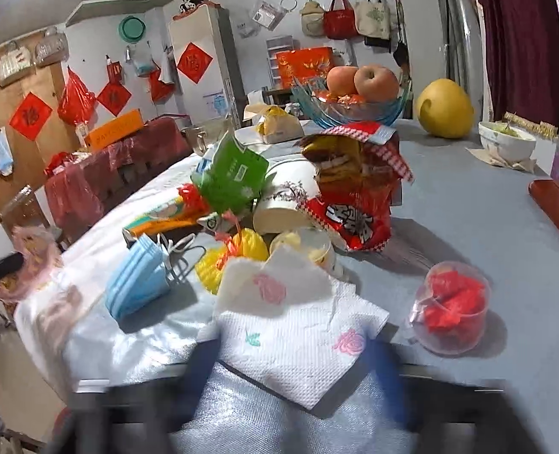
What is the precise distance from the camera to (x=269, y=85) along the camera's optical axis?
2338 mm

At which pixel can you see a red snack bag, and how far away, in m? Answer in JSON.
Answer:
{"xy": [354, 207], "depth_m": 0.189}

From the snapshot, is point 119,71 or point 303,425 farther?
point 119,71

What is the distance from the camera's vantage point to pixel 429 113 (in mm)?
424

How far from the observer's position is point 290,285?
15.4 centimetres

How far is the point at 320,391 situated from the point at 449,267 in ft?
0.338

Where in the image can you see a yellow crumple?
[230, 258]

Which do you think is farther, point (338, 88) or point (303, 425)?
point (338, 88)

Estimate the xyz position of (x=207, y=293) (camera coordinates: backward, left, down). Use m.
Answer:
(-0.198, 0.058, 0.052)

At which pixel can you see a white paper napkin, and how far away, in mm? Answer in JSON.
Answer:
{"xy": [294, 339], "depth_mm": 141}

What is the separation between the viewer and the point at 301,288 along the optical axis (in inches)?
6.10

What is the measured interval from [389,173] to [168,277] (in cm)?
20.2

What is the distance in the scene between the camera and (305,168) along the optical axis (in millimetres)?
262

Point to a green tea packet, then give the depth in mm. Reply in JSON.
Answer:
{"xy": [230, 173], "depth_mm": 225}

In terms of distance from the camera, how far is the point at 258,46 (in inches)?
83.93

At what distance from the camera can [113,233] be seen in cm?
33.8

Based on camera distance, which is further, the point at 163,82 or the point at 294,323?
the point at 163,82

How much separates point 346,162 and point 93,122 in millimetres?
2721

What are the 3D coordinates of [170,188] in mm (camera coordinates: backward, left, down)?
(-440, 195, -73)

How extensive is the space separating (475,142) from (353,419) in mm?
545

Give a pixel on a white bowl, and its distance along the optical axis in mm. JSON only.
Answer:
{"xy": [507, 141], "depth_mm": 278}

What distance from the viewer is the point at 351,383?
11.7 centimetres
